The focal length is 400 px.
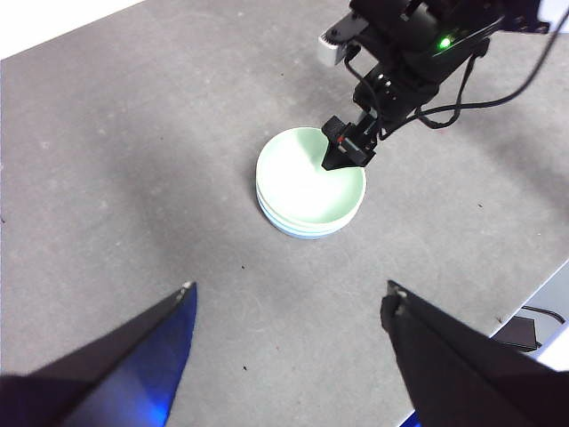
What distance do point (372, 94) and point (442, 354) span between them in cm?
34.1

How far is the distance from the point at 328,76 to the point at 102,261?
1.508 ft

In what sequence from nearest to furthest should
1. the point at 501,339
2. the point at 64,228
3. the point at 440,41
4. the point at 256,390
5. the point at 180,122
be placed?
1. the point at 440,41
2. the point at 256,390
3. the point at 64,228
4. the point at 180,122
5. the point at 501,339

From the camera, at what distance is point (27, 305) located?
0.49 meters

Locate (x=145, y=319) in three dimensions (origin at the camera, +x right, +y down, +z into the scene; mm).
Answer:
(-37, 27, 102)

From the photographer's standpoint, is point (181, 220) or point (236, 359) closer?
point (236, 359)

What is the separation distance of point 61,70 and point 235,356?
0.54 meters

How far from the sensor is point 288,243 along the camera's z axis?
544 mm

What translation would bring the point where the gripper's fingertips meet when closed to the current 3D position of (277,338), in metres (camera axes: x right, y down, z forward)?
(-0.016, 0.123, 0.354)

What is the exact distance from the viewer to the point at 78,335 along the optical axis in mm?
479

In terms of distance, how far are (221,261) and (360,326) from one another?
19.5 cm

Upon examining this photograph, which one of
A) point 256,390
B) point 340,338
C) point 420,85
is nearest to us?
point 420,85

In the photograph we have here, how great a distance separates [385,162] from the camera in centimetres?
61.6

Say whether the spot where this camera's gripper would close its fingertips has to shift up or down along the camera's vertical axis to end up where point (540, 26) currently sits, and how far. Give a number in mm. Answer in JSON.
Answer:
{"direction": "up", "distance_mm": 174}

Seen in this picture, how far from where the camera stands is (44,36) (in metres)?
0.68

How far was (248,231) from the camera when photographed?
0.55m

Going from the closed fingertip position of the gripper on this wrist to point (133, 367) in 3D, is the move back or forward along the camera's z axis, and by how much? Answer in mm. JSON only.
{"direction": "back", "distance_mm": 45}

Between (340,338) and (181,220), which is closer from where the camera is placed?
(340,338)

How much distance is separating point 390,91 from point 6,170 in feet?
1.76

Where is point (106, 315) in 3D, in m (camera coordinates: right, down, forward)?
(-0.224, 0.123, 0.491)

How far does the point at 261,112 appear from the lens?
648 millimetres

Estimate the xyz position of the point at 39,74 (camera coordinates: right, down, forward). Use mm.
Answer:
(-408, -227, 657)

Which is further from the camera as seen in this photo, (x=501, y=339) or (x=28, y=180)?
(x=501, y=339)

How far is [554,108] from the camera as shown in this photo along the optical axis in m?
0.68

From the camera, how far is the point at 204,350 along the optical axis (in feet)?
1.56

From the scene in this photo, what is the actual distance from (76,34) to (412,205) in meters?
0.64

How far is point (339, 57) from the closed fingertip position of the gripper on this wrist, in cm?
31.8
